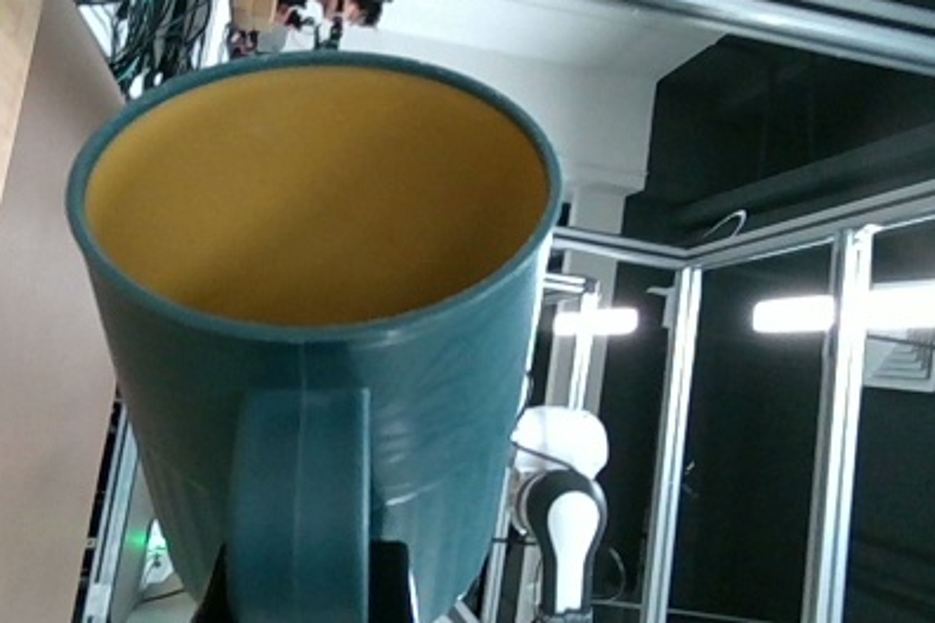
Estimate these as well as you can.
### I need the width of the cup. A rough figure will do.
0.07m.

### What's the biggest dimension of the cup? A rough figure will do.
0.11m.

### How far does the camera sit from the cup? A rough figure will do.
0.20m.

